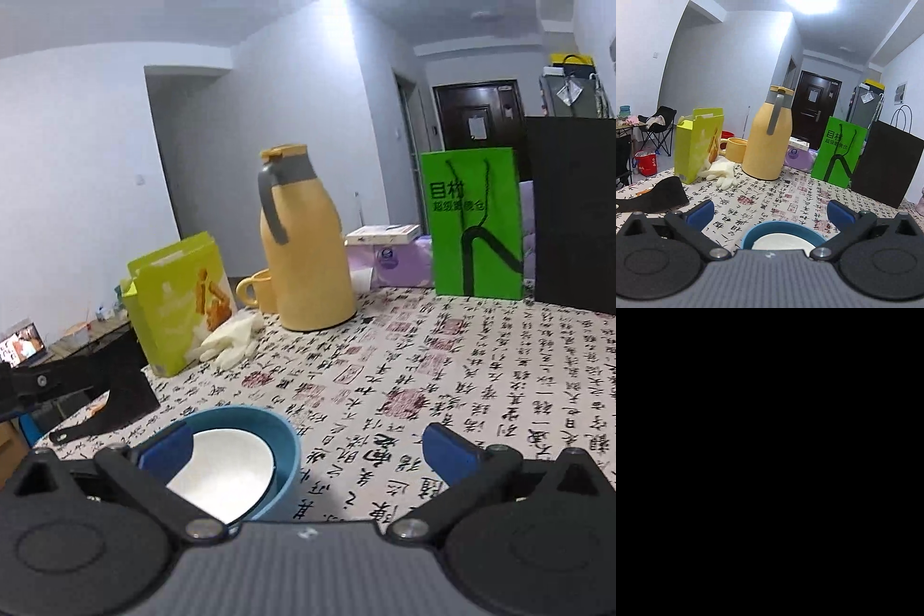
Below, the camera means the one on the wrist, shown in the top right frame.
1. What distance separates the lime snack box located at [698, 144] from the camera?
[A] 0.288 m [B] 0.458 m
[B]
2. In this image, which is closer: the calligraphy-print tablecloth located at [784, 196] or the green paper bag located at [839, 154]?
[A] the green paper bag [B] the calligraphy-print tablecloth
[B]
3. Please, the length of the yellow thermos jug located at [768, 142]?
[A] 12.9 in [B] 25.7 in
[A]
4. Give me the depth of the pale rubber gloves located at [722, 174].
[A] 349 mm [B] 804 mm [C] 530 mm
[C]
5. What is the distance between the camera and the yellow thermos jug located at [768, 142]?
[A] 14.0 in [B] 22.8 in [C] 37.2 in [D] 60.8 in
[B]
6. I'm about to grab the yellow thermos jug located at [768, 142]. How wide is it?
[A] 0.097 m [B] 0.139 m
[B]
